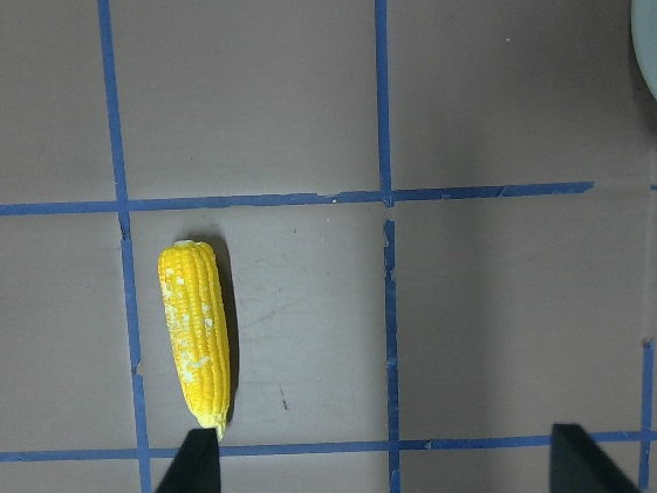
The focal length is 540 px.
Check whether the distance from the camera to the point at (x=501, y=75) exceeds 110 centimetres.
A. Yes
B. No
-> B
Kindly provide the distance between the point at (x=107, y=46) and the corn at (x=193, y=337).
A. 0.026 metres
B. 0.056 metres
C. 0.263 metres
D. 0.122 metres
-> C
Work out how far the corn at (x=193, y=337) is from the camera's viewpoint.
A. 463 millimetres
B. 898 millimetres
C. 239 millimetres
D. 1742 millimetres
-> A
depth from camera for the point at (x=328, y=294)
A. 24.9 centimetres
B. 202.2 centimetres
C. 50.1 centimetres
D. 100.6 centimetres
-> C
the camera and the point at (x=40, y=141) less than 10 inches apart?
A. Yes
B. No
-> B
